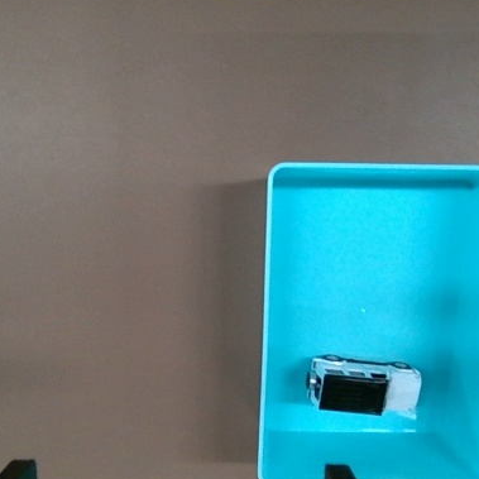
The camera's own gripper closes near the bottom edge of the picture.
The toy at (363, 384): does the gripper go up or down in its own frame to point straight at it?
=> down
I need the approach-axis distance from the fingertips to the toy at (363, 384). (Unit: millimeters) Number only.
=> 333
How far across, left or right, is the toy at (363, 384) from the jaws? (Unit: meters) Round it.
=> 0.17 right
